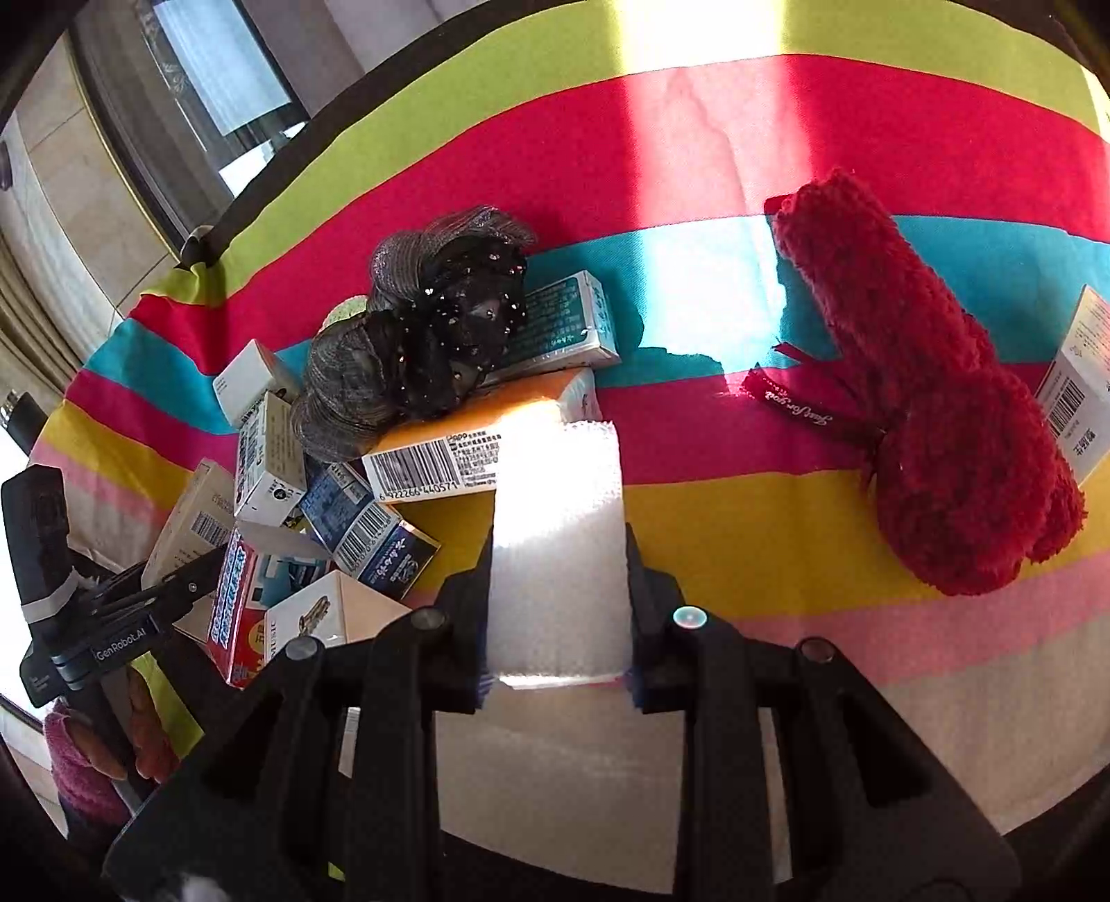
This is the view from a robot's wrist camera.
I want to know how far the white box at pixel 271,486 is from the camera. Measure in cm. -> 17.3 centimeters
What's the minimum gripper opening that fits around the white foam block at pixel 560,615? Measure in cm. -> 3.0 centimeters
Work out how far the white foam block at pixel 560,615 is from the camera's viewpoint. Measure in cm. -> 8.4 centimeters
